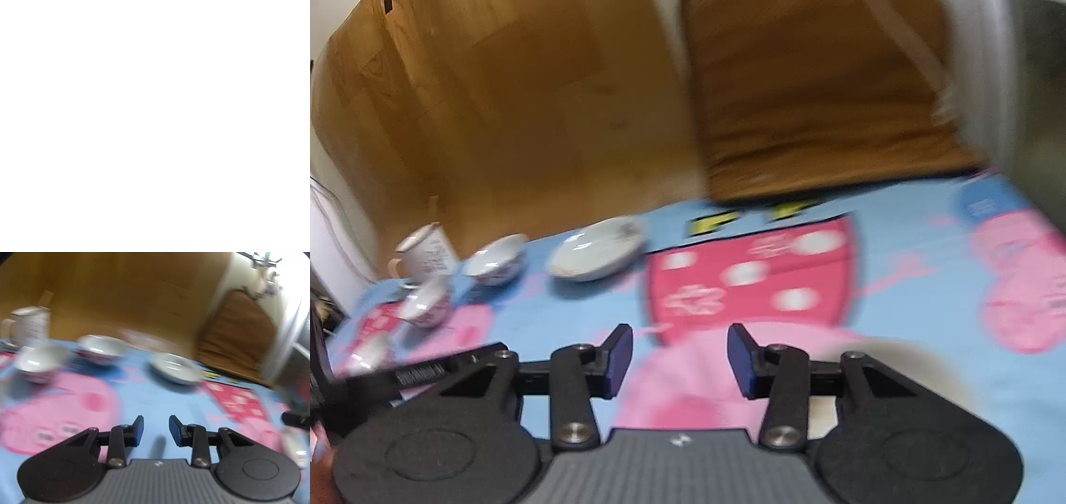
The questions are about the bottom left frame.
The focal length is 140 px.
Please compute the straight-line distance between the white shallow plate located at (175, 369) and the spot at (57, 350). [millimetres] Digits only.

239

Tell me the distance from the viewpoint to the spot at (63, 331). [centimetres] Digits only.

29.2

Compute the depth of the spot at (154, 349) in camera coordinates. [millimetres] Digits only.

391

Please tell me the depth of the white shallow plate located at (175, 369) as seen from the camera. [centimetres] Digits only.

31.5

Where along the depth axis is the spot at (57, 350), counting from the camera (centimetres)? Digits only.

18.3

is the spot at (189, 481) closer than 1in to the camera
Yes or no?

no

